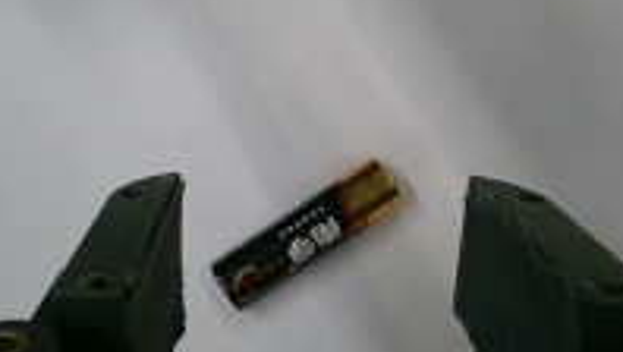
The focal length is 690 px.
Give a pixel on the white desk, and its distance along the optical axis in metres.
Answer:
[561, 1], 0.191 metres

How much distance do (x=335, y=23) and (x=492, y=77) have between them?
46 mm

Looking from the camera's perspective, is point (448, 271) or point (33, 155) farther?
point (33, 155)

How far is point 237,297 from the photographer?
0.542ft

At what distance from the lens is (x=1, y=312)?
186 mm

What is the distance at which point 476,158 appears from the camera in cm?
18.3

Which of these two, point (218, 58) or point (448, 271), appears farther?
point (218, 58)

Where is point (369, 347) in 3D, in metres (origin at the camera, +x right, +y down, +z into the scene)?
(0.014, 0.043, 0.173)

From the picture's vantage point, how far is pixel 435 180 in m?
0.182

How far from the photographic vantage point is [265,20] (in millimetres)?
201

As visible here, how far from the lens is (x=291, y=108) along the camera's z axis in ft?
0.632

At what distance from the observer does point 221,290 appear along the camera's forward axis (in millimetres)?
181

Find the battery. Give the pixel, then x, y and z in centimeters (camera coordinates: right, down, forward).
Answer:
(306, 234), at (-0.1, 1.4, 16.6)

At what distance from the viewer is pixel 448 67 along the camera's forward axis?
0.190m

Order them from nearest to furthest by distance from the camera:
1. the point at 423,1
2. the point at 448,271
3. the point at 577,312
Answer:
1. the point at 577,312
2. the point at 448,271
3. the point at 423,1

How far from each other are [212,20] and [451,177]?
0.084 meters

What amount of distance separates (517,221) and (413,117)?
0.331ft

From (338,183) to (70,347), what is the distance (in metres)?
0.107

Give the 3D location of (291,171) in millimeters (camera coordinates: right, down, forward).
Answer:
(-6, -1, 188)
